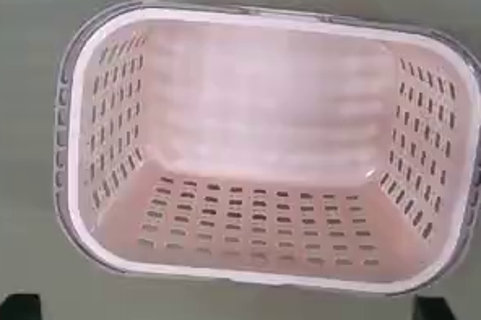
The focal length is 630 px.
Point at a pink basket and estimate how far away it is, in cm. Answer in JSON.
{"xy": [270, 150], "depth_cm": 61.3}
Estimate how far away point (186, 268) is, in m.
0.46
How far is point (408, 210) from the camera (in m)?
0.53
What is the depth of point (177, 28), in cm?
58.5
